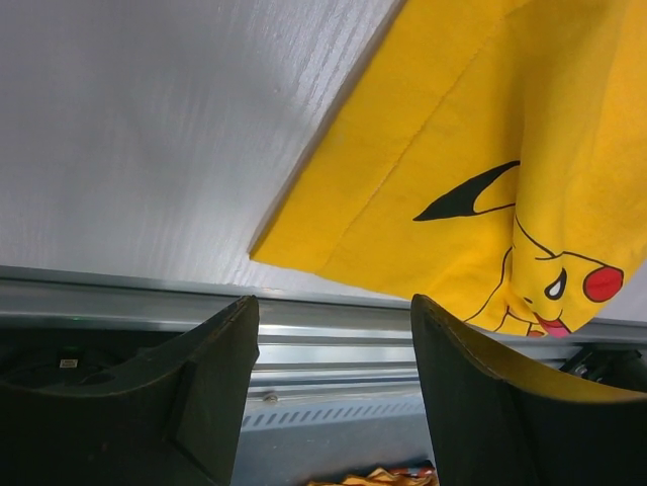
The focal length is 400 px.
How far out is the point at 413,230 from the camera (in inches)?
8.72

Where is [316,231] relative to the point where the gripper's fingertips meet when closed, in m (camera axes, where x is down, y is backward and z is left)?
(-0.025, -0.050, 0.007)

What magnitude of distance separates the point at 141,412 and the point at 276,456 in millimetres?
364

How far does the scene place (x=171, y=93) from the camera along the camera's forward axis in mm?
135

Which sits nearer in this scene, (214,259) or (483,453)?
(483,453)

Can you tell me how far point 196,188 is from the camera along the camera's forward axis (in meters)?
0.16

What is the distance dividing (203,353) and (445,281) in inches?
8.07

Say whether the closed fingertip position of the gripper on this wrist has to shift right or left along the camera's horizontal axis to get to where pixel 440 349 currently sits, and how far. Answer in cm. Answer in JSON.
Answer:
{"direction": "right", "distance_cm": 2.8}

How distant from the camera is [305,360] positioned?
0.28m

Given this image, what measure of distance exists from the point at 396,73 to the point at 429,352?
0.11m

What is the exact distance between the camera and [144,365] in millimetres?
78

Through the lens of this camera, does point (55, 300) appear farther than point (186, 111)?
Yes

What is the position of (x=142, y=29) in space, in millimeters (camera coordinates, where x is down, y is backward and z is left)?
(-66, -120, 57)

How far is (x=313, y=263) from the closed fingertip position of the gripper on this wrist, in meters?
0.07

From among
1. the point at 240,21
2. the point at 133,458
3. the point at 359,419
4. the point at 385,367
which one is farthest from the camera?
the point at 359,419

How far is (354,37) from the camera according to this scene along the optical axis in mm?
142

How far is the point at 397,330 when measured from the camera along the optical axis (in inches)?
11.73

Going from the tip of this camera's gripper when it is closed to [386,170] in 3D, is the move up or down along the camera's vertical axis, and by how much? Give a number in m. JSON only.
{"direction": "up", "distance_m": 0.054}

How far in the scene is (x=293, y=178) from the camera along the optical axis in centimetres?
17.5

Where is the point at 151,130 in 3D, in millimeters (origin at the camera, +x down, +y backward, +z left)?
(-41, -141, 64)

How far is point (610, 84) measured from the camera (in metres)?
0.19

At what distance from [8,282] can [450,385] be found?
0.591 feet

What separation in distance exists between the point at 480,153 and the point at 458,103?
0.04 meters

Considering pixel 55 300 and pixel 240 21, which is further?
pixel 55 300

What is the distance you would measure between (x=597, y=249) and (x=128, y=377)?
28.1 cm

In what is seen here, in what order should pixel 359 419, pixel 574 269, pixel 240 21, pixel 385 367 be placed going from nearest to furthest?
1. pixel 240 21
2. pixel 574 269
3. pixel 385 367
4. pixel 359 419

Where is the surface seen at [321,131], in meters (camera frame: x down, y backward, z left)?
(-0.047, -0.164, 0.003)
